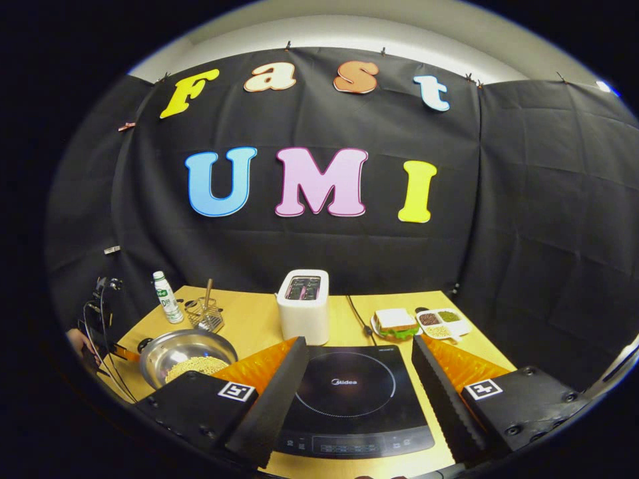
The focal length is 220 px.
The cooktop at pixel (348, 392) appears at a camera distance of 297 millimetres.
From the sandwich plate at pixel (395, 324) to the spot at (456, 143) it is 953 millimetres.
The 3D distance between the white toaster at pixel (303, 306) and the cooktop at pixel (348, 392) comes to 239 millimetres.
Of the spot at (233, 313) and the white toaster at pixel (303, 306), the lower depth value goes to the white toaster at pixel (303, 306).
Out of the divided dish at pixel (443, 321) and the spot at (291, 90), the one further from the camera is the spot at (291, 90).
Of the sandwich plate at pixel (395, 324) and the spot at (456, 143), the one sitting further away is the spot at (456, 143).
